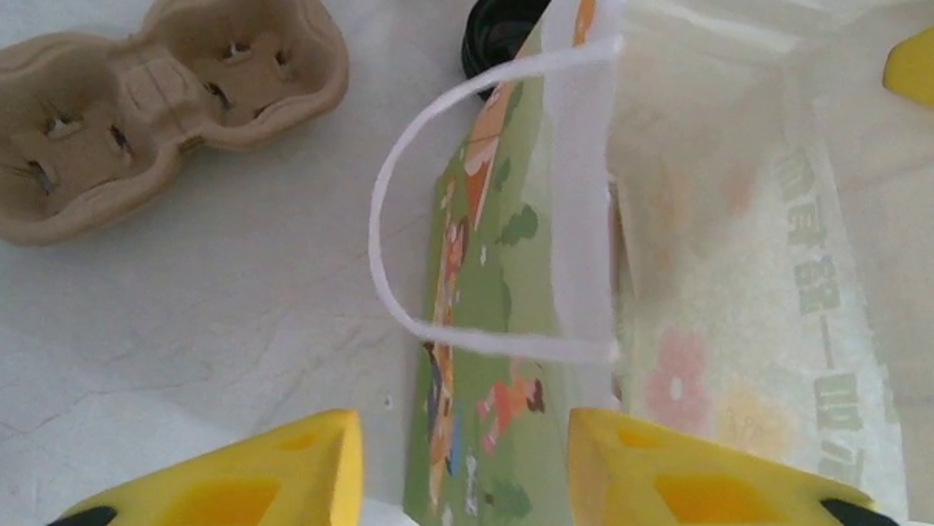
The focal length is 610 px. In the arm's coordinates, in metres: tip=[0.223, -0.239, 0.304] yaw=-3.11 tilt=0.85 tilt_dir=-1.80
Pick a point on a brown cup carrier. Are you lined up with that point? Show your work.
Brown cup carrier: pixel (88, 121)
Going straight down, the gripper lands at: (326, 442)
Error right in the image ~ -0.151 m
Error up in the image ~ 0.178 m
Image right, in the arm's axes = (cos(yaw), sin(yaw)) = (cos(-3.11), sin(-3.11)) = (-1.000, -0.032)
Image up, in the arm's axes = (-sin(yaw), cos(yaw)) = (0.032, -1.000)
Move = error right * image right + error up * image up = -0.151 * (-1.000, -0.032) + 0.178 * (0.032, -1.000) = (0.157, -0.173) m
Target = tip + move = (0.223, -0.239) + (0.157, -0.173) = (0.380, -0.412) m
Distance to move = sqrt(0.157**2 + (-0.173)**2) = 0.234 m
Lined up (within 0.02 m)? 0.234 >= 0.02, so no
